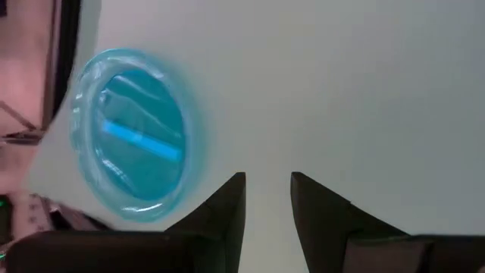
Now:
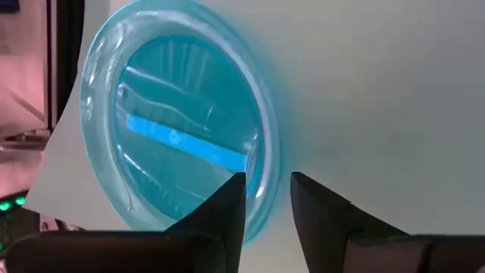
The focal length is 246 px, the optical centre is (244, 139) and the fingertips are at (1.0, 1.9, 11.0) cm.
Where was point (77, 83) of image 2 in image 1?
[69, 98]
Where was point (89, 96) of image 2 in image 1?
[78, 107]
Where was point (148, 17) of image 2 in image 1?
[114, 60]
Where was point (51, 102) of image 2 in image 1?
[47, 109]
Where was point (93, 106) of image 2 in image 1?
[80, 114]
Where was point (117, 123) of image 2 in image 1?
[96, 127]
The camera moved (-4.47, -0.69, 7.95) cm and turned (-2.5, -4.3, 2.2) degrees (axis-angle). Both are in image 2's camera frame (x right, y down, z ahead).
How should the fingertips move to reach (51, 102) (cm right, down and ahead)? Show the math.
In image 1: (47, 109)
Lens distortion: too large to triangulate
Estimated depth ≈ 19.7 cm
Right of the camera ≈ -15.7 cm
Down from the camera ≈ -2.9 cm
From the fingertips = (right, down, depth) - fingertips = (-15.7, -2.9, 19.7) - (1.0, 1.9, 11.0) = (-16.7, -4.8, 8.7) cm
Between the fingers? no
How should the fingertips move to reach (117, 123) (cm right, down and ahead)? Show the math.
In image 1: (96, 127)
Lens distortion: small
Corrected for the turn = (96, 127) rotated by (2.5, 4.3, -2.2) degrees = (119, 122)
Parallax in x = 119 - 117 = 2 px, too small to triangulate
Estimated depth ≈ 16.7 cm
Right of the camera = (x - centre x) × depth / focal length = (117 - 244) × 16.7 / 246 = -8.6 cm
Down from the camera = (y - centre y) × depth / focal length = (123 - 139) × 16.7 / 246 = -1.1 cm
From the fingertips = (right, down, depth) - fingertips = (-8.6, -1.1, 16.7) - (1.0, 1.9, 11.0) = (-9.6, -3.0, 5.7) cm
Between the fingers? no
